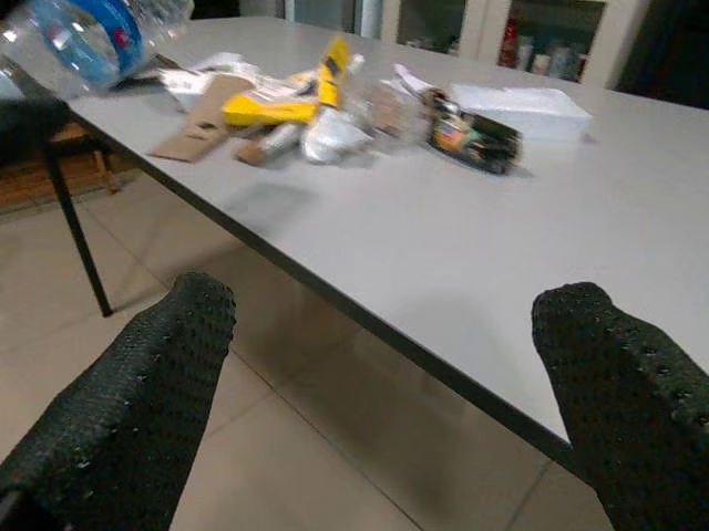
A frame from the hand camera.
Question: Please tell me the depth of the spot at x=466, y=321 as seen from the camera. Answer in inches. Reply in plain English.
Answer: Seen from the camera, the spot at x=466, y=321 lies at a depth of 10.6 in.

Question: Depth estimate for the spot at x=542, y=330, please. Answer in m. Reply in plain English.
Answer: Looking through the camera, the spot at x=542, y=330 is about 0.096 m away.

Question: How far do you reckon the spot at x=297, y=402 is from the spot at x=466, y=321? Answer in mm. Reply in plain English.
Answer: The real-world distance between the spot at x=297, y=402 and the spot at x=466, y=321 is approximately 821 mm.

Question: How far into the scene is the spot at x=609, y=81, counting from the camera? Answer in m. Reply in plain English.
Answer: The z-distance from the camera to the spot at x=609, y=81 is 1.083 m.

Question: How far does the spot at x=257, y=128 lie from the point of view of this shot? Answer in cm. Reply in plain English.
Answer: The distance between the lens and the spot at x=257, y=128 is 49.0 cm.

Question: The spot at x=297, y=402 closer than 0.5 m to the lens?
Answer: No

